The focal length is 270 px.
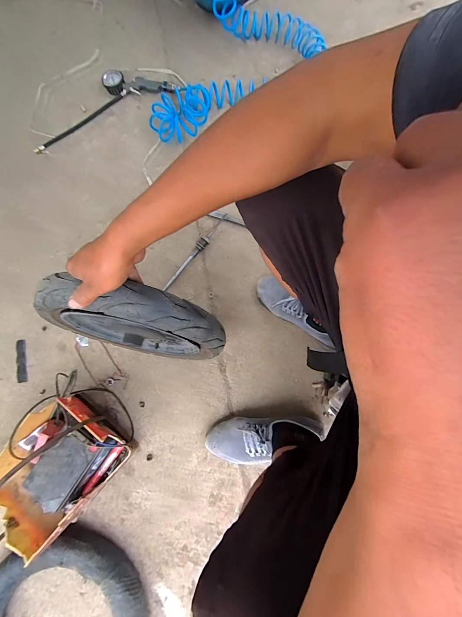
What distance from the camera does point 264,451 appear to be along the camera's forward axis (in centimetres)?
58.2

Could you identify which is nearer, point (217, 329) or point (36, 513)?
point (217, 329)

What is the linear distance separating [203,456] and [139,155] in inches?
35.09

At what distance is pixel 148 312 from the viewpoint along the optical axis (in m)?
0.388

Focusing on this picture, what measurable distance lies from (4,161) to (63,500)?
0.939 m

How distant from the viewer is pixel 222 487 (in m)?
0.634

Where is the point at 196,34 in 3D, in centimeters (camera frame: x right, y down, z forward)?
(-11.4, -89.5, 87.3)

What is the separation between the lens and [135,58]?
33.91 inches

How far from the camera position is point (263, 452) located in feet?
1.912

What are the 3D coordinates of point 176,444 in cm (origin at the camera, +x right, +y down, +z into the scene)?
(-13.4, 33.3, 65.7)

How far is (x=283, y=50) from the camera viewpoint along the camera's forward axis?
85.0 cm

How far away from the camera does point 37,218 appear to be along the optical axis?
0.803 meters

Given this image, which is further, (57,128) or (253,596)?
(57,128)

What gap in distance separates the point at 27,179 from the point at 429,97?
101.9cm

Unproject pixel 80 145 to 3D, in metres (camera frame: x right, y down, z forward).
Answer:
(-0.466, -0.504, 0.827)

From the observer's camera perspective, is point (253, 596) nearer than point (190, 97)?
Yes

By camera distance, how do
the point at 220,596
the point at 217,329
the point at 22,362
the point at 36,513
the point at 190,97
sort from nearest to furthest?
1. the point at 220,596
2. the point at 217,329
3. the point at 36,513
4. the point at 22,362
5. the point at 190,97

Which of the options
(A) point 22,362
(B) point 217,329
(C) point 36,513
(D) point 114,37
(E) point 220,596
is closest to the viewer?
(E) point 220,596

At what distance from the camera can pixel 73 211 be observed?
0.805 meters

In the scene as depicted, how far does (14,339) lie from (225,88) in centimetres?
93.6

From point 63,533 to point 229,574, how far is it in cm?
58.8

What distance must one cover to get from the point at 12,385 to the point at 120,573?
0.513 metres

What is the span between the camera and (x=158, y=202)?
10.95 inches
